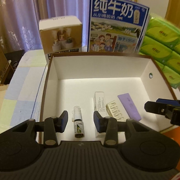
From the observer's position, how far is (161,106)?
0.13m

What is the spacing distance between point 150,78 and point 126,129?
1.054 feet

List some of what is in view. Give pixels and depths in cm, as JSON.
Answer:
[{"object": "purple tube", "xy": [129, 108], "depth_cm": 30.5}, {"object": "open box", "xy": [55, 69], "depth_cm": 31.7}, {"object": "milk carton case", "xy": [116, 27], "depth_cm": 33.6}, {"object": "small product box", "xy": [61, 36], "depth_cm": 27.3}, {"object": "white carton", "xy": [99, 106], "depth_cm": 27.3}, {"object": "cream clip", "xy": [115, 112], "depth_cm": 26.3}]

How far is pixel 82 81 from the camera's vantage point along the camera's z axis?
366mm

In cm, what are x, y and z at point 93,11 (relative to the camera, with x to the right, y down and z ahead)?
(2.1, -27.4, 28.8)

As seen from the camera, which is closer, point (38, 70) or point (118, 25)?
point (118, 25)

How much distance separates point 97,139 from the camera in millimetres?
256

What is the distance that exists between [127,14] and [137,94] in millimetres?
299

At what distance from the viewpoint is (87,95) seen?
13.20 inches

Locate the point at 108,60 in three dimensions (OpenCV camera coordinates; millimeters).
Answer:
(59, -93, 312)

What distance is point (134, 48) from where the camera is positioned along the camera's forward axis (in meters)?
0.41

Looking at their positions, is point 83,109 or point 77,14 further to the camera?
point 77,14

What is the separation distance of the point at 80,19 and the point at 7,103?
117.2 centimetres

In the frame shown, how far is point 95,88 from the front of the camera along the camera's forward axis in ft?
1.16

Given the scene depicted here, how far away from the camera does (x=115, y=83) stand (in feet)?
1.23

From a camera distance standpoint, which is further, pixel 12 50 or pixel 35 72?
pixel 12 50

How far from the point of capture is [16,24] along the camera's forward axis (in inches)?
34.39

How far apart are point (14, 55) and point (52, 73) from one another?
1327 millimetres
